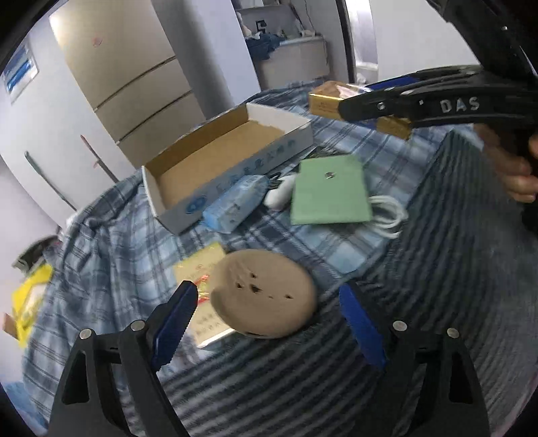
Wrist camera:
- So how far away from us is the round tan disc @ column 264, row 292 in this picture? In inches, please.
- 5.6 in
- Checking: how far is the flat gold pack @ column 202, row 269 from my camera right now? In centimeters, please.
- 18.1 cm
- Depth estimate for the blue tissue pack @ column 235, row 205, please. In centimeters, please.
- 20.6 cm
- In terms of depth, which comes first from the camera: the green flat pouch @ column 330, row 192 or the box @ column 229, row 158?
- the green flat pouch
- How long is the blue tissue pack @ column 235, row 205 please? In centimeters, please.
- 8.1 cm
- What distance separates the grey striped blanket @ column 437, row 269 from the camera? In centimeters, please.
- 10.4 cm
